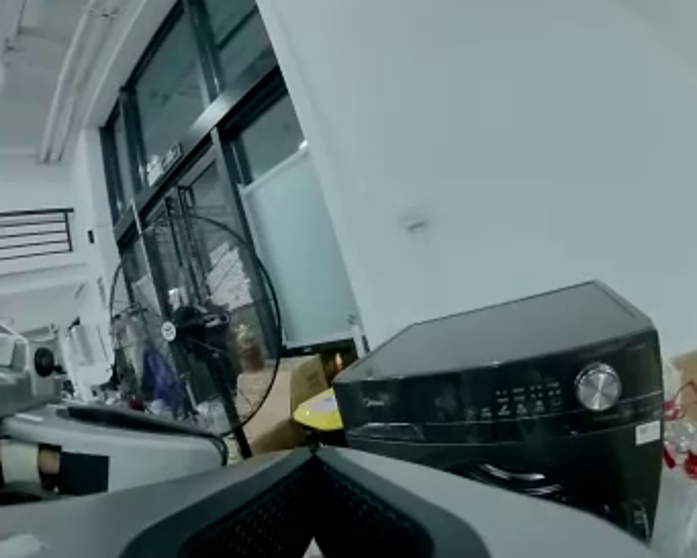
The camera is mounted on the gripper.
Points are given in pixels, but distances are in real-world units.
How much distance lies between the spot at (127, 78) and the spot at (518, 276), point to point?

4.80 metres.

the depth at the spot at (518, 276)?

1.08 metres.

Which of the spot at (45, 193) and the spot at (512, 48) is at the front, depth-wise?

The spot at (512, 48).

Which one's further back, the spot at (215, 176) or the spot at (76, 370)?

The spot at (76, 370).

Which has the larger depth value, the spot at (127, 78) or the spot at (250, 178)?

The spot at (127, 78).

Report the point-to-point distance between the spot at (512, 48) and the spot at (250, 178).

1.89 metres.

